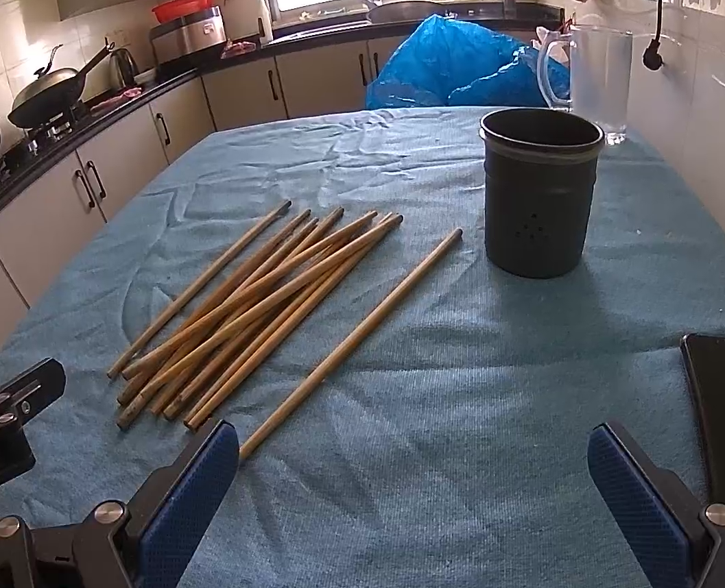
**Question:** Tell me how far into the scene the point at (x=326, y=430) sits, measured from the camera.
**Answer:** 209 millimetres

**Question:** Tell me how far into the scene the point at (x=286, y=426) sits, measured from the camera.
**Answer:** 216 millimetres

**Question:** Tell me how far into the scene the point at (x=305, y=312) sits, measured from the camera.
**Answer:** 280 millimetres

